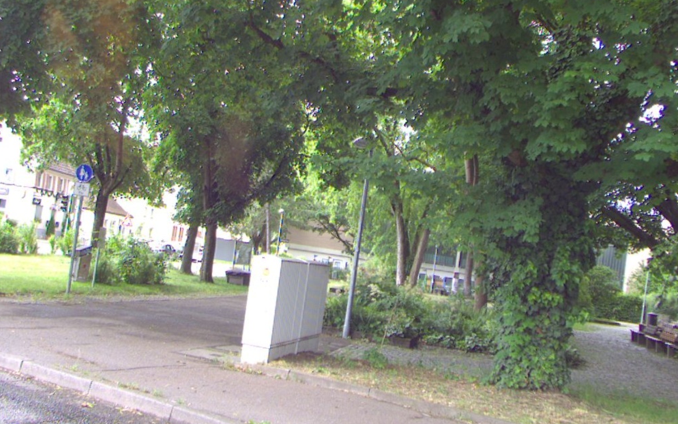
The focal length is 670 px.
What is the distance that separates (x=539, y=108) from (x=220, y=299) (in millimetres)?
15668

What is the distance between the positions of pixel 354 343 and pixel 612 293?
114 ft

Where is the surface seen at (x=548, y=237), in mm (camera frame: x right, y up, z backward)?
(2634, -314, -8623)

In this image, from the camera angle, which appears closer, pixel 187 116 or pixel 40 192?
pixel 187 116

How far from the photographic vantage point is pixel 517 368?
28.1 ft

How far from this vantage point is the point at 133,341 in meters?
9.35

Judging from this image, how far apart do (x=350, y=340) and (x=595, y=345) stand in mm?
11719

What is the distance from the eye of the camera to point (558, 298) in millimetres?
8463

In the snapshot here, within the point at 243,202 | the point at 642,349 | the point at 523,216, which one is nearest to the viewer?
the point at 523,216

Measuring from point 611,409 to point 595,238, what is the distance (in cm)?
209

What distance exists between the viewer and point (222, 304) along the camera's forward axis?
60.2 ft

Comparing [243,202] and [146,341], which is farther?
[243,202]

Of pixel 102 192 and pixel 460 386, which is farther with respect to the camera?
pixel 102 192

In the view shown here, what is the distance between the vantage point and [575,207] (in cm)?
865

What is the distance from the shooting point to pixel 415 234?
4600cm

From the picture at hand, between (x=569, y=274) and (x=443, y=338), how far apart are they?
7.91 m

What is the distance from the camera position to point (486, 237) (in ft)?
27.6

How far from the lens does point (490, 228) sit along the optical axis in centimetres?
795

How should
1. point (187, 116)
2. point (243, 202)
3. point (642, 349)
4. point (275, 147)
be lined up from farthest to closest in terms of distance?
point (275, 147)
point (243, 202)
point (642, 349)
point (187, 116)

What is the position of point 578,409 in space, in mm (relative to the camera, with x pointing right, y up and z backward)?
(2756, -2198, -7803)

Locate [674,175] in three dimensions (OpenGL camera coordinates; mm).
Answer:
(3876, 403, -7976)

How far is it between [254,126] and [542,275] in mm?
14846

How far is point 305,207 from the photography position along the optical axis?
60.0 metres
